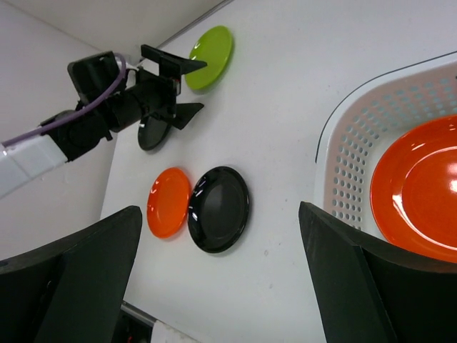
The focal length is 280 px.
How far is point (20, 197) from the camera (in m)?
0.750
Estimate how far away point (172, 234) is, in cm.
56.1
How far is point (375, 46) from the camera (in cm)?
37.2
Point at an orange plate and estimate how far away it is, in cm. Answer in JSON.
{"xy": [170, 191], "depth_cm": 61.4}
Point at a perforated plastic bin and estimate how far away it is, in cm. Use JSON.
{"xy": [415, 94], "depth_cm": 26.8}
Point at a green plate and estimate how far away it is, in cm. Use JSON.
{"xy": [213, 48], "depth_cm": 63.2}
